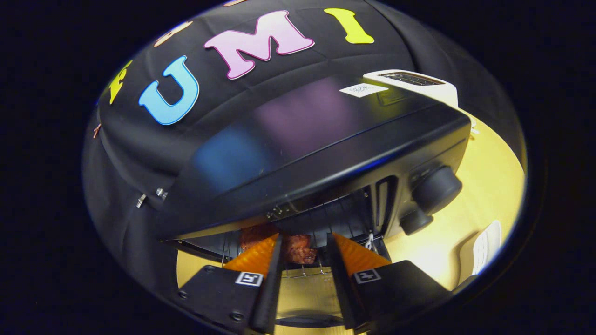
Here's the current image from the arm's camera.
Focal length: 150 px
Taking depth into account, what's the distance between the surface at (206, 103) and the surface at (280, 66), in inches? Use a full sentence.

The actual distance between the surface at (206, 103) and the surface at (280, 66) is close to 13.0 in.

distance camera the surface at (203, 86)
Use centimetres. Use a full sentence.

The z-distance from the camera to the surface at (203, 86) is 39.8 cm.

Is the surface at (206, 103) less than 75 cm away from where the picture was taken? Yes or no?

yes

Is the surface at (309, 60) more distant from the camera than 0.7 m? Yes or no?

no

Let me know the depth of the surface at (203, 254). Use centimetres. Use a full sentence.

In camera coordinates, the surface at (203, 254) has a depth of 16.4 cm.

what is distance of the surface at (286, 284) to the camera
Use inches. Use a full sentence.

In camera coordinates, the surface at (286, 284) has a depth of 6.9 in.

